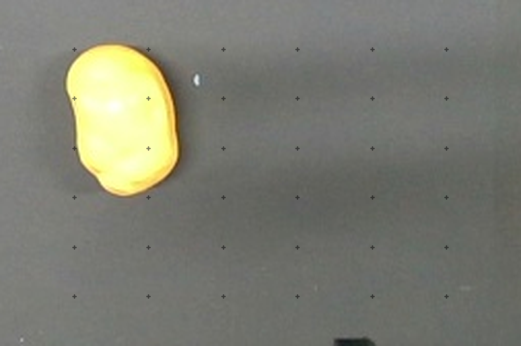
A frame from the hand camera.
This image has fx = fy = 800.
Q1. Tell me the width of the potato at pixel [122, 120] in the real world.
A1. Close to 6.4 centimetres.

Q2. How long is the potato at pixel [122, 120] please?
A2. 9.3 centimetres.

